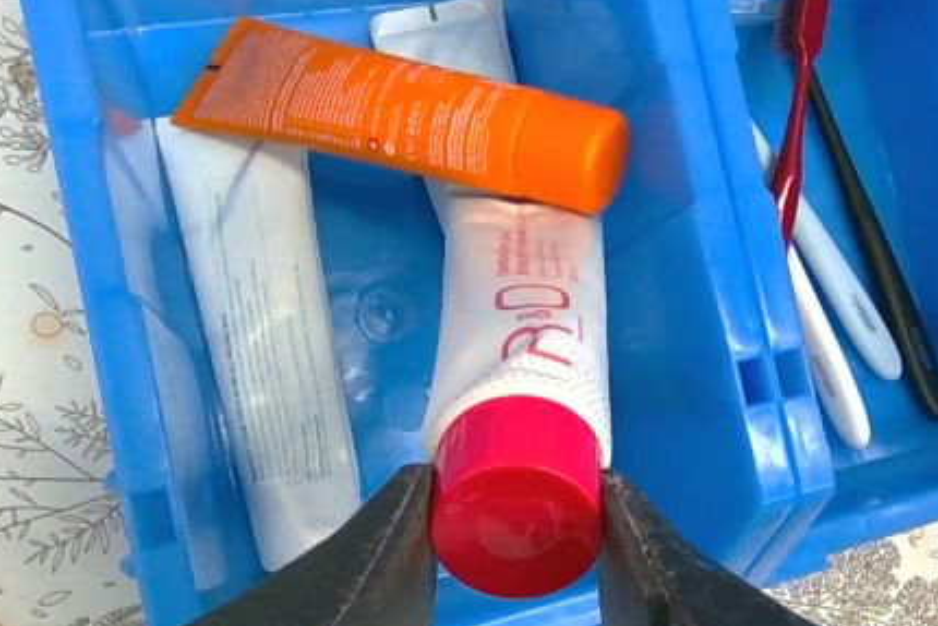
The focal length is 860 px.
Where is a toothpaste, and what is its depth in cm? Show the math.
Position in the image: (241, 193)
Opposite edges: (211, 346), (330, 318)
Apparent size = √((330 - 211)² + (346 - 318)²) = 122 px
True size ≈ 3.8 cm
Distance = focal length × true size / apparent size = 860 × 3.8 / 122 = 26.8 cm
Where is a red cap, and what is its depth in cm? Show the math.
Position in the image: (515, 498)
Opposite edges: (515, 398), (515, 596)
Apparent size = 596 - 398 = 198 px
True size ≈ 3.1 cm
Distance = focal length × true size / apparent size = 860 × 3.1 / 198 = 13.5 cm
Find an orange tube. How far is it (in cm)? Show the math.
Position in the image: (289, 86)
Opposite edges: (394, 165), (416, 63)
Apparent size = √((416 - 394)² + (165 - 63)²) = 104 px
True size ≈ 3.2 cm
Distance = focal length × true size / apparent size = 860 × 3.2 / 104 = 26.5 cm
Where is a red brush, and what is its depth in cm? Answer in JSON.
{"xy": [801, 14], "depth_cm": 31.2}
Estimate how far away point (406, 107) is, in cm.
24.5
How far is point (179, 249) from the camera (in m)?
0.27
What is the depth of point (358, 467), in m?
0.29
